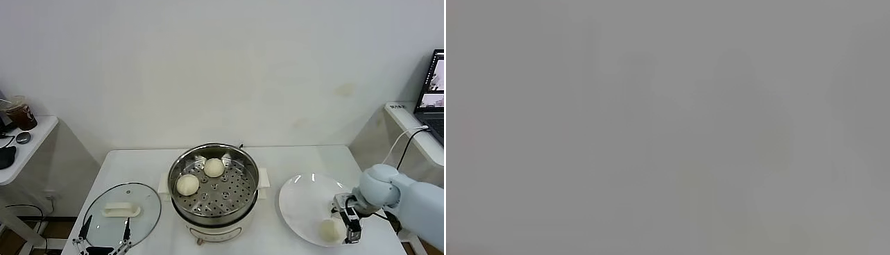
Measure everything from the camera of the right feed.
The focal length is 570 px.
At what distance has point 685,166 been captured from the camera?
0.734 meters

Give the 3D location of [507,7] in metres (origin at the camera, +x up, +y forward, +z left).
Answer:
(0.151, 0.799, 0.198)

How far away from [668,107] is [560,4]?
18.9 cm

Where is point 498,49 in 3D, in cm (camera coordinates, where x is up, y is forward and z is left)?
(9.8, 80.2, 21.0)

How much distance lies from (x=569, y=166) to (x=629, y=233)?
0.383 ft

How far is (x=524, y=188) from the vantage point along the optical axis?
792mm

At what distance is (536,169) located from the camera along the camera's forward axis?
78.7 centimetres

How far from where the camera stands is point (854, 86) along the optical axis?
0.673 meters

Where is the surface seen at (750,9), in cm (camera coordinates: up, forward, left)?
(14.5, 71.0, -10.3)

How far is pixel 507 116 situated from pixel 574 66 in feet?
0.366

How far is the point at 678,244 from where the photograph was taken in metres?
0.736

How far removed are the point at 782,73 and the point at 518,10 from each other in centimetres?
34.8

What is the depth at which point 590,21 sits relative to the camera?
2.520ft

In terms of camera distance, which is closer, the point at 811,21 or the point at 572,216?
the point at 811,21

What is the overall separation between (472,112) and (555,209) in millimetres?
166

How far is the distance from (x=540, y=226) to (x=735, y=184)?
264 millimetres

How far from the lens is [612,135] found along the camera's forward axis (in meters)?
0.760

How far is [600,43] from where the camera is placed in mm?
764

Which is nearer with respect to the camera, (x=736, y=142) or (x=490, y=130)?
(x=736, y=142)

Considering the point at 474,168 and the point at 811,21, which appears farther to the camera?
the point at 474,168

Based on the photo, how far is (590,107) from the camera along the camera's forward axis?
2.519 feet
